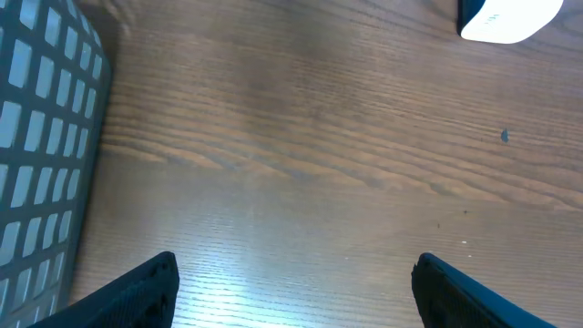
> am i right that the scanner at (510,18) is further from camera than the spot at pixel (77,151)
Yes.
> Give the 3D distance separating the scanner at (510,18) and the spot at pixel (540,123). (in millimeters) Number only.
140
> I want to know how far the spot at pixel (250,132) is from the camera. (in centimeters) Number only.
32.9
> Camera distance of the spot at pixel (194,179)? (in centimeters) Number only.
31.8
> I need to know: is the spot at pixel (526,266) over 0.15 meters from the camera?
Yes.
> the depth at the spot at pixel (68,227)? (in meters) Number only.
0.258
